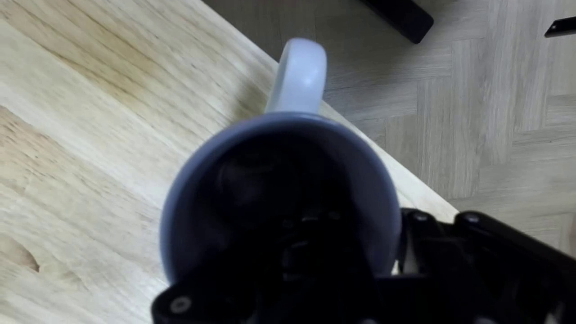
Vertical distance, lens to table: 0.235 metres.
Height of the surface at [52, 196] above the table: 0.000 metres.
